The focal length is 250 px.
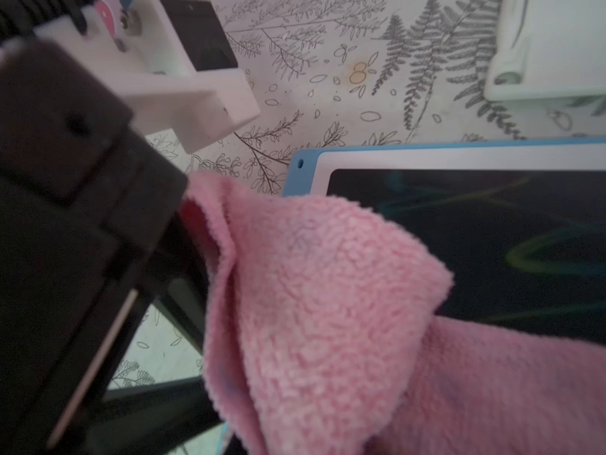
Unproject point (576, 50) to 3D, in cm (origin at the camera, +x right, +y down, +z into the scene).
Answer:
(11.1, -6.7, 11.2)

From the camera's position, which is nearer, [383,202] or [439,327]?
[439,327]

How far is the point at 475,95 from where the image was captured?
132 mm

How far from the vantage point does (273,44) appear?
187mm

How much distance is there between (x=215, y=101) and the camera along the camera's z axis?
0.362 feet

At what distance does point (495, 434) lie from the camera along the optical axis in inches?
2.89

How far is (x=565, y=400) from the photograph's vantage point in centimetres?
7.6

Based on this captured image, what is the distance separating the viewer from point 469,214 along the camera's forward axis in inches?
4.11

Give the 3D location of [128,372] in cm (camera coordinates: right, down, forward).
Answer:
(-10.1, 7.8, 14.1)

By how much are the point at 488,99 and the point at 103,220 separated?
0.16 meters

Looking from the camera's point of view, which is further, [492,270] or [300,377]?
[492,270]

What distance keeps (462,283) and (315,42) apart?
167 millimetres

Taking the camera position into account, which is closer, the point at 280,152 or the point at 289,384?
the point at 289,384

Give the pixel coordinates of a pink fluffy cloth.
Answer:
(318, 296)

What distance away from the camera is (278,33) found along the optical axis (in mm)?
190

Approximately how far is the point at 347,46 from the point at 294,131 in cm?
6.3

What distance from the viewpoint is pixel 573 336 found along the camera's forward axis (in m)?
0.09
